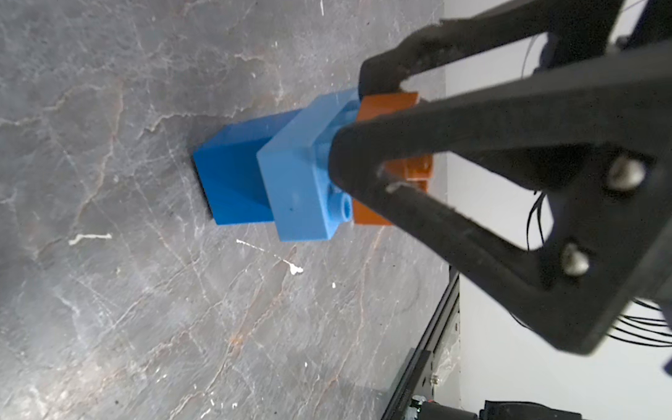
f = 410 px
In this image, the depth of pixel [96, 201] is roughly twelve centimetres.
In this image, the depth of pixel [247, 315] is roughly twenty centimetres.
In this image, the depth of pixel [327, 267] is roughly twenty-eight centimetres.
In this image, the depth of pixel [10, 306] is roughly ten centimetres.
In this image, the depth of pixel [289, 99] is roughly twenty-four centimetres.
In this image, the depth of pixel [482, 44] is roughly sixteen centimetres.
